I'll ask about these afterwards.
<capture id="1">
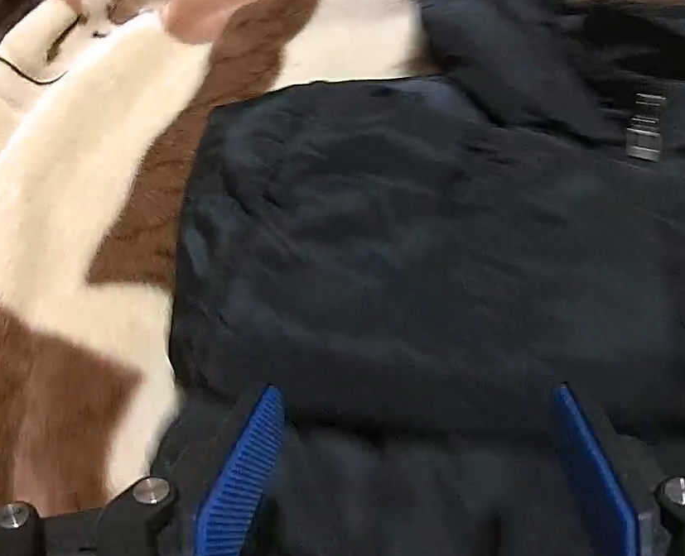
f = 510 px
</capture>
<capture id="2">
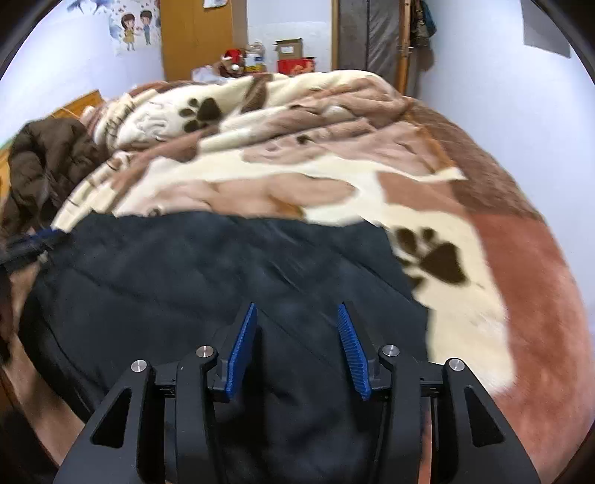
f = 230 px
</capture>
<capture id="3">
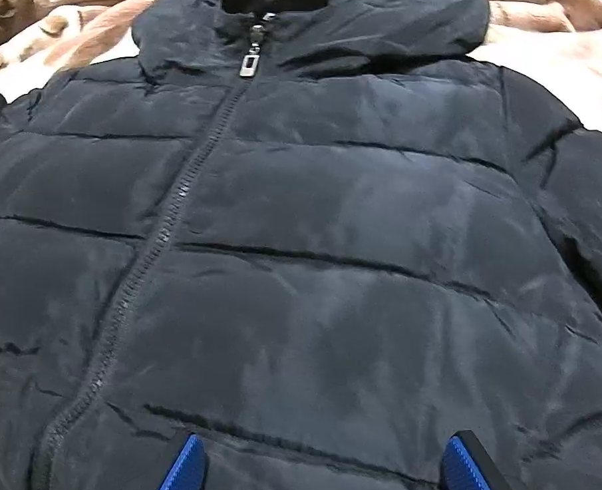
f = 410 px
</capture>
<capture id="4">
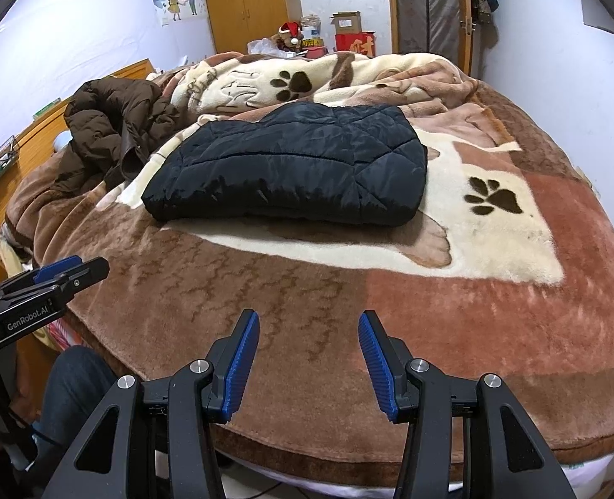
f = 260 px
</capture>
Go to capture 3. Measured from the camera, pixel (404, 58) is 25.1 centimetres away.
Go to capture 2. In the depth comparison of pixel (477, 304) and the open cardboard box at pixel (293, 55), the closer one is pixel (477, 304).
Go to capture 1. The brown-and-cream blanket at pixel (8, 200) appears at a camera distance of 25.7 centimetres.
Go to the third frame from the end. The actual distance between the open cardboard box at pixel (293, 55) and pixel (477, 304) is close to 270.4 centimetres.
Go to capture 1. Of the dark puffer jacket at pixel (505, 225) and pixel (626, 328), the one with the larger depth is the dark puffer jacket at pixel (505, 225).
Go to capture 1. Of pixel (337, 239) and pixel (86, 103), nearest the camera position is pixel (337, 239).
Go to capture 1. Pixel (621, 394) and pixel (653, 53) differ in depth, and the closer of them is pixel (621, 394).
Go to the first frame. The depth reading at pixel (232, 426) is 10.1 centimetres.
